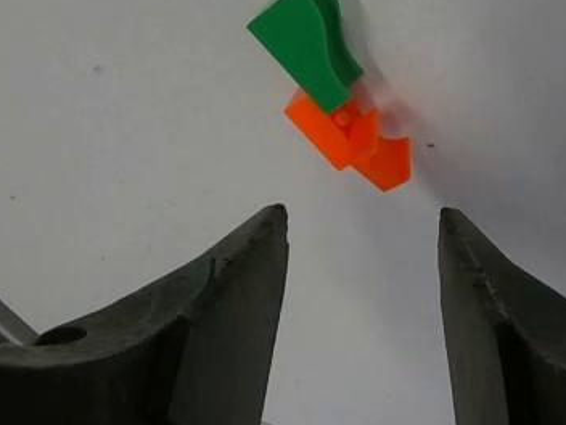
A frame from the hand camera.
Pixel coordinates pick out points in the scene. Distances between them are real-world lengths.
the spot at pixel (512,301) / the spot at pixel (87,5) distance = 6.1 inches
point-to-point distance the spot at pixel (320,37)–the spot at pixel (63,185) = 5.1 inches
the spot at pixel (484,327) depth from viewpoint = 3.1 inches
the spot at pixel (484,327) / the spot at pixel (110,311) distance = 2.0 inches
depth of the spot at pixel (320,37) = 6.1 inches
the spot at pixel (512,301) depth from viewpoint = 3.4 inches
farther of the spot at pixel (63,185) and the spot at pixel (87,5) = the spot at pixel (63,185)
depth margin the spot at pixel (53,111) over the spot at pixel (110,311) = 5.1 inches
